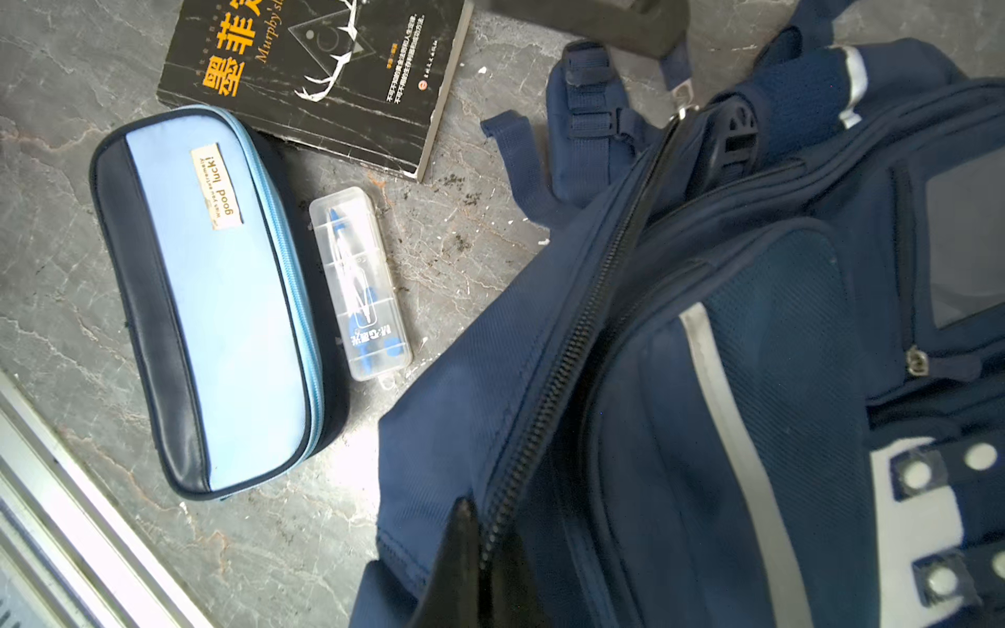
Which image direction, left or right, takes a centred tool away from the black book?

right

If you ran np.flipud on the photo, which side would the black book appear on, right or left?

left

